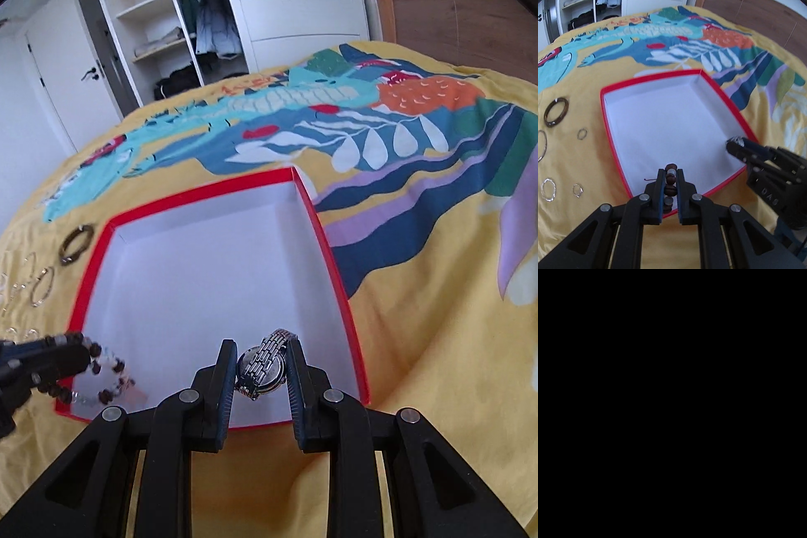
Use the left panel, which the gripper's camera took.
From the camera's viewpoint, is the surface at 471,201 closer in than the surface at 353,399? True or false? False.
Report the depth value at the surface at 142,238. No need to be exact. Maybe 0.26 metres.
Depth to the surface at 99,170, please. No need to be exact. Estimated at 0.51 metres.
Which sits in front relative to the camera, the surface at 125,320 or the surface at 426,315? The surface at 426,315 is the nearer one.
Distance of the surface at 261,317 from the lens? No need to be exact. It's 0.18 metres away.
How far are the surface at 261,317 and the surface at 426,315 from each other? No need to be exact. Around 0.11 metres, point to point.
